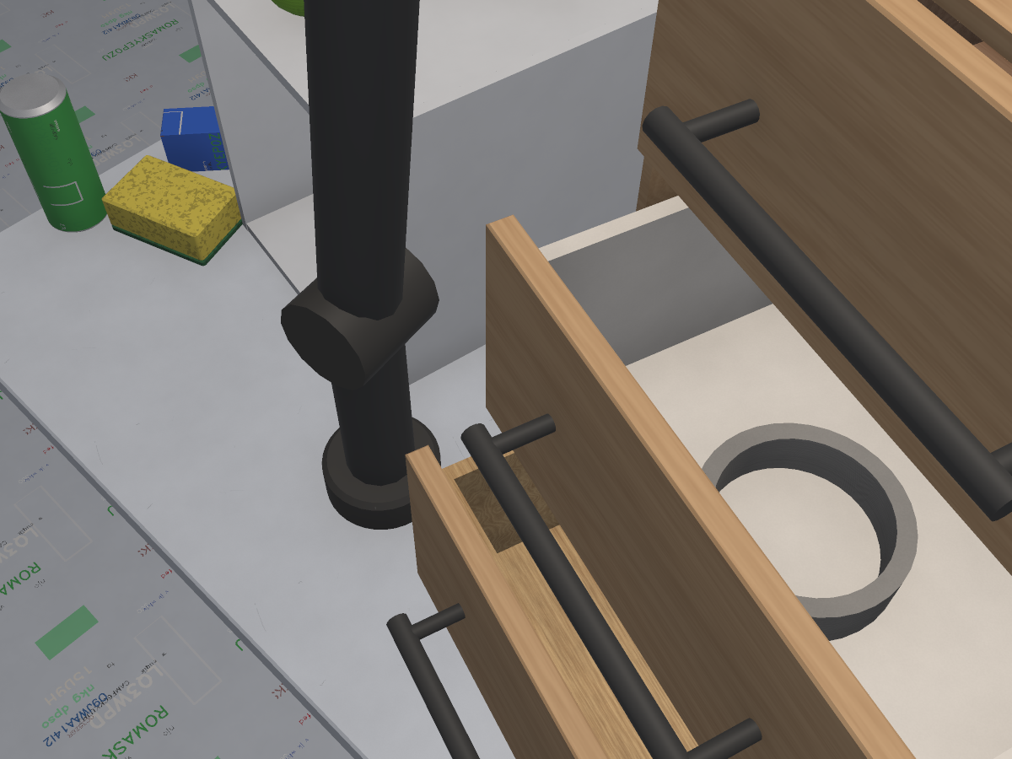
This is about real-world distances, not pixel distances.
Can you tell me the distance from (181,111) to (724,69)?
29.08 inches

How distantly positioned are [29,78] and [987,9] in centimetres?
79.5

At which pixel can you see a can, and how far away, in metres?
(53, 151), 0.886 metres

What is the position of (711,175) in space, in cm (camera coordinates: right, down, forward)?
(6.1, -6.1, 33.1)

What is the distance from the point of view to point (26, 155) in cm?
88.9

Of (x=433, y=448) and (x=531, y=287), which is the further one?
(x=433, y=448)

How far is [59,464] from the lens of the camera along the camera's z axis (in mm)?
1599

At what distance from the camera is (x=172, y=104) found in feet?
6.823

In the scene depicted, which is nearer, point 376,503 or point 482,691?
point 482,691

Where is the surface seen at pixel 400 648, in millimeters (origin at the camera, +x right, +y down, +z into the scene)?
(-50, 127, 521)

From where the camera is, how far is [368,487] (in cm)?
77.1

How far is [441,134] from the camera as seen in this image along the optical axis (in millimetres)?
694

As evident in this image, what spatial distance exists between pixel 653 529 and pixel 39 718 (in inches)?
48.52

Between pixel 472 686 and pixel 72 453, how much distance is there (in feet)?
1.151

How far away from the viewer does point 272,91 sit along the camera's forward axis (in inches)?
34.58

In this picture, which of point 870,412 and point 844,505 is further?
point 844,505

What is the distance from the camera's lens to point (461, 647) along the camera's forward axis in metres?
0.575

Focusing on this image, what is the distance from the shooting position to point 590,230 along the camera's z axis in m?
0.454
